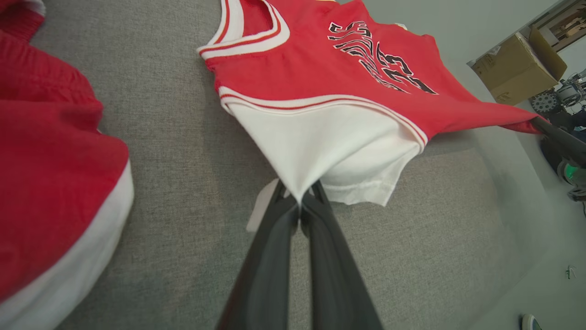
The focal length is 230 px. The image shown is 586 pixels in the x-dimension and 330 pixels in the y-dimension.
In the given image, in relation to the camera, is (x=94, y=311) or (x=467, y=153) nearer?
(x=94, y=311)

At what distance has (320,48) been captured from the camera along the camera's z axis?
0.223m

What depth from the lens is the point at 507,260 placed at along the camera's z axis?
27.7 cm

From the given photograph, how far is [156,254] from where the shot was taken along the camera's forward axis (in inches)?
4.53

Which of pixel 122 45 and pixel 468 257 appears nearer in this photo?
pixel 122 45

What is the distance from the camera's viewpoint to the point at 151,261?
0.370 feet

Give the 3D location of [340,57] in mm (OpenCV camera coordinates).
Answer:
(49, -104, 230)

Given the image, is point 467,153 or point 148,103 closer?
point 148,103

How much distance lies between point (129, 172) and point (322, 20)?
238 mm

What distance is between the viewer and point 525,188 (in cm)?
37.7

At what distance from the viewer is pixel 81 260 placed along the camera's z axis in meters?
0.082

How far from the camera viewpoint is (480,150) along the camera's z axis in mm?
334

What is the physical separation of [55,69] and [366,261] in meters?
0.214

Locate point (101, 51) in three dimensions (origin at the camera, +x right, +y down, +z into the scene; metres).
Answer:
(-0.124, -0.069, 0.140)

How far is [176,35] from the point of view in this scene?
171 millimetres

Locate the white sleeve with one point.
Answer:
(316, 146)

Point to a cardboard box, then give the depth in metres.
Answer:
(517, 68), 0.859 metres

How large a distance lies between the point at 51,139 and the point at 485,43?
4.012ft
